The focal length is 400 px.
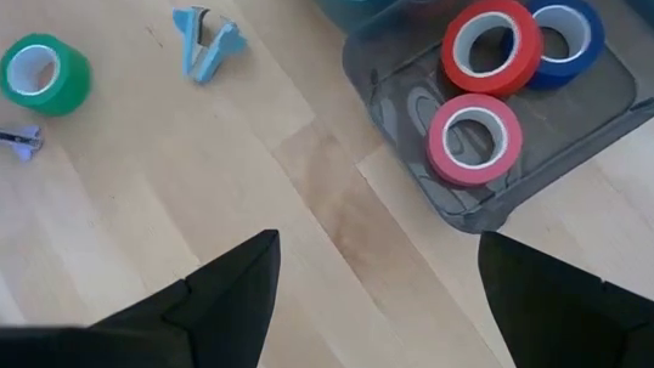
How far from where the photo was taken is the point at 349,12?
0.253m

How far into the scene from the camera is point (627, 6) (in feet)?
0.912

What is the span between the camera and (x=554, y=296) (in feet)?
0.236

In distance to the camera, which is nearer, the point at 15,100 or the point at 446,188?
the point at 446,188

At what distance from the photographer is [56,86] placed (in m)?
0.320

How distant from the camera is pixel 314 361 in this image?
289mm

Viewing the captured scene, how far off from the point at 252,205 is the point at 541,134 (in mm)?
224

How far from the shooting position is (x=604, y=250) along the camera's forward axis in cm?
26.9

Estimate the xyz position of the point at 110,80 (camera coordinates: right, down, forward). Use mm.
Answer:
(-183, -88, 341)

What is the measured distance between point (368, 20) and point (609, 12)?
190mm

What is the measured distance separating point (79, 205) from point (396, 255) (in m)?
0.259

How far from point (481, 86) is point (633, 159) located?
0.126 m

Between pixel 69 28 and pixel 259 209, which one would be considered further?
pixel 69 28

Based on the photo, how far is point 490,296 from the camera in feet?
0.320

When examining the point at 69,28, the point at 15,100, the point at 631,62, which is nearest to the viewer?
the point at 631,62

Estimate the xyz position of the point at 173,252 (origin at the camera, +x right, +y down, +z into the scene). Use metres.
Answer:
(-0.120, 0.053, 0.314)

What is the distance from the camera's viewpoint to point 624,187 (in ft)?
0.891
